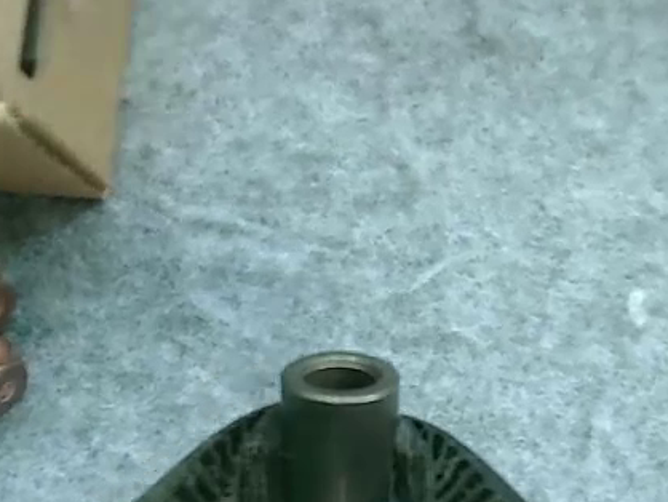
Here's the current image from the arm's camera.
From this vantage point, how far off is point (571,365)? No need to be exact. Spell it out. seventeen centimetres
Give the depth of point (635,403) relative to the camera. No need to be exact. Spell it out. seventeen centimetres
So how far away from us is the sleeve at pixel (339,485) in this picture? No need to be exact. Spell it out. ten centimetres
What depth would a depth sensor at the camera report for point (349,317)? No need to be exact. Spell it out. eighteen centimetres
Work out how much farther point (144,88) lies from the camera than point (361,408) does. No need to be exact. Spell it out. ten centimetres
What distance separates point (282,50) from the camera? No need to be exact. Spell it out. twenty centimetres
I'd like to know the distance between point (635,403) and the sleeve at pixel (339,485). No need to be exact. Spell it out. ten centimetres
How far is point (203,240) from me, looking through this camera? No need to be exact. Spell it out. nineteen centimetres
